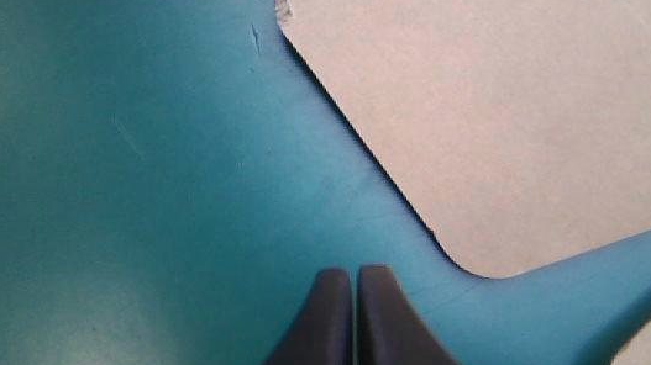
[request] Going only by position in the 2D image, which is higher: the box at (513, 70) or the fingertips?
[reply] the box at (513, 70)
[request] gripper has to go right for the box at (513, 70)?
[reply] yep
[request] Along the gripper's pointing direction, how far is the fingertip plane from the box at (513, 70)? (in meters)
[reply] about 0.102 m
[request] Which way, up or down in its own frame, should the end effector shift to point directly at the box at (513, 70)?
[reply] up
